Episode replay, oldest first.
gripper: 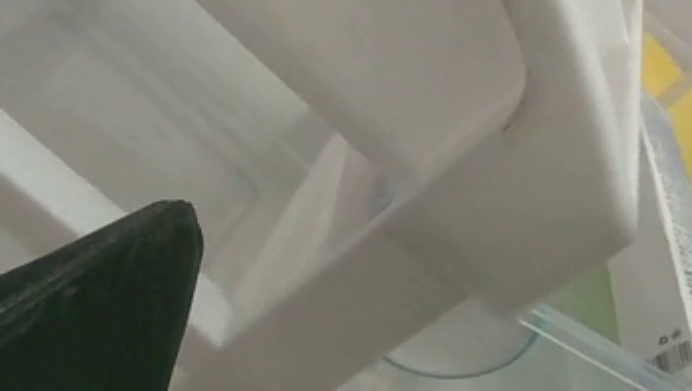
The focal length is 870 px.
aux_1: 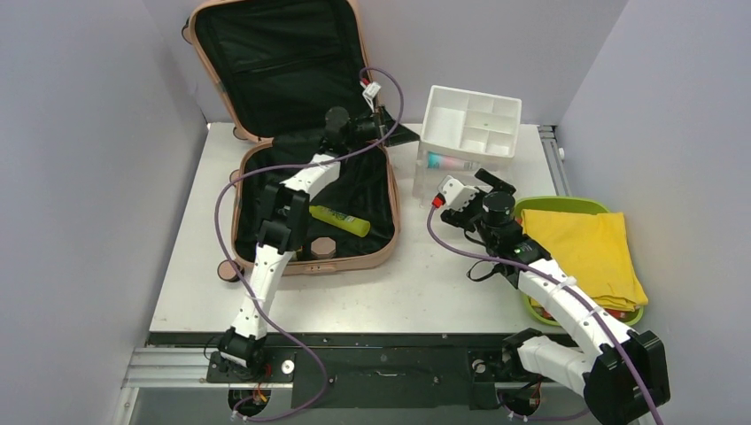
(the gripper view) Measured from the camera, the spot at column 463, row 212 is 15 centimetres away.
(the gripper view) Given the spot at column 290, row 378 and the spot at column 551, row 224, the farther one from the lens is the spot at column 290, row 378.
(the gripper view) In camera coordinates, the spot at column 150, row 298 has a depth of 13 centimetres.
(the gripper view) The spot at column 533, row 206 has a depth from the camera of 14 centimetres.
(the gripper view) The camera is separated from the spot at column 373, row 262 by 16 centimetres.
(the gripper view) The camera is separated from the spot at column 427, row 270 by 16 centimetres.
